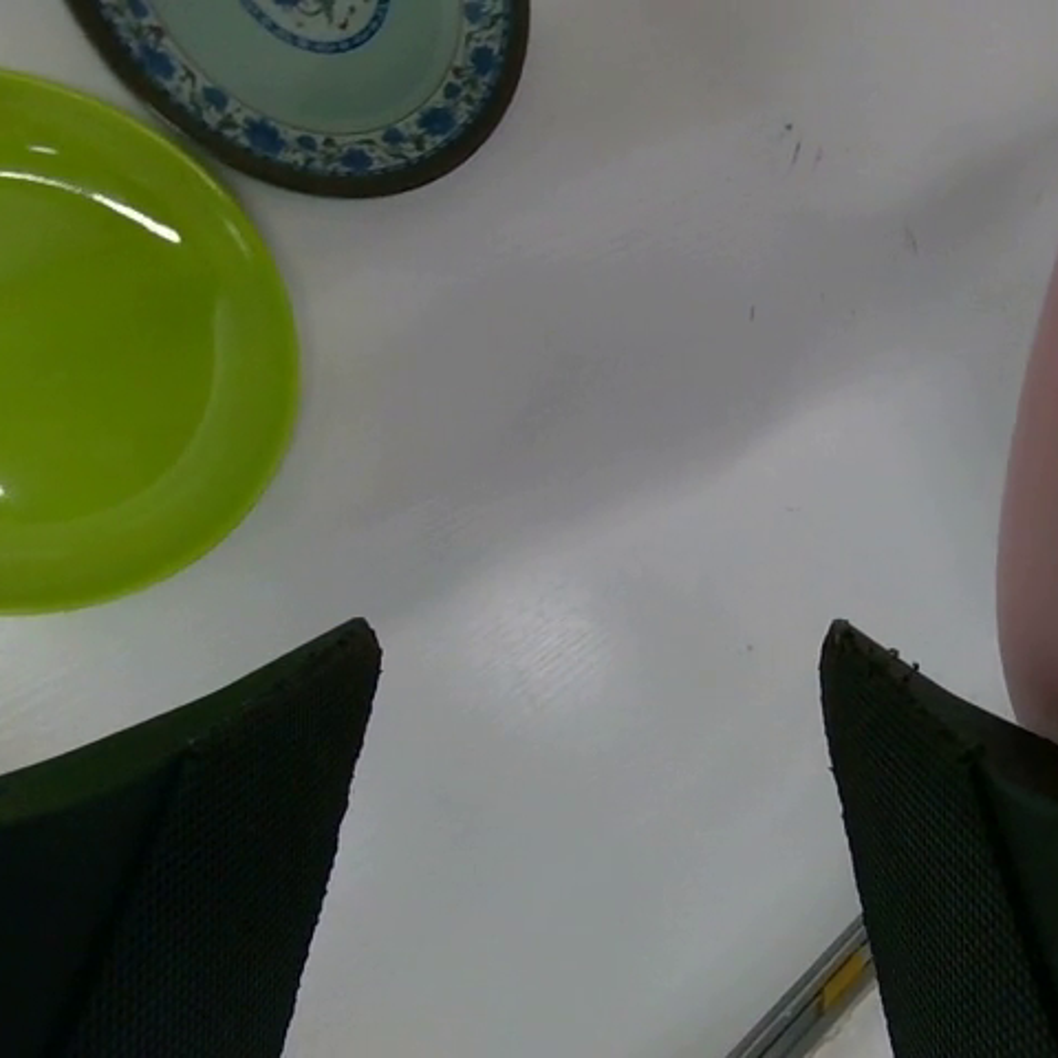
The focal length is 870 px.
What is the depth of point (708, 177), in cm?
38.1
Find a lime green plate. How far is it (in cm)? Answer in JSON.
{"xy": [111, 375], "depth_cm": 26.4}
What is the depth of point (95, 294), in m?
0.259
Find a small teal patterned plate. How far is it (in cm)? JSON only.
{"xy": [327, 98], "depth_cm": 29.0}
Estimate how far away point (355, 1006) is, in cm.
33.6
